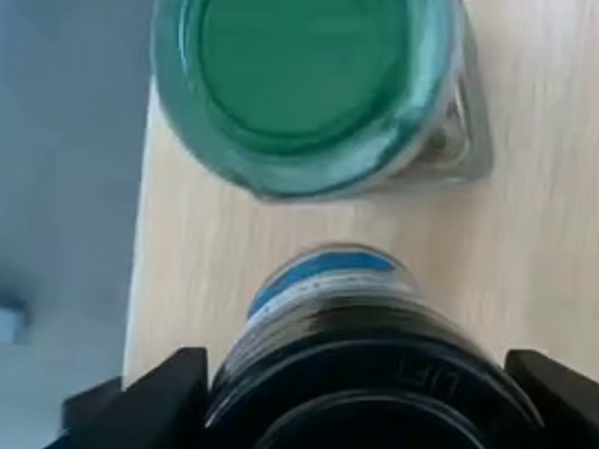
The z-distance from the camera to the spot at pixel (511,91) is 7.6 inches.
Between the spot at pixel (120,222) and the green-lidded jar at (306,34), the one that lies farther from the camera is the spot at pixel (120,222).
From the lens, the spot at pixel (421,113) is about 3.6 inches away.
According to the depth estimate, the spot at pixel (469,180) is 7.6 inches from the camera.
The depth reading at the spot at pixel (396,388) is 3.0 inches.
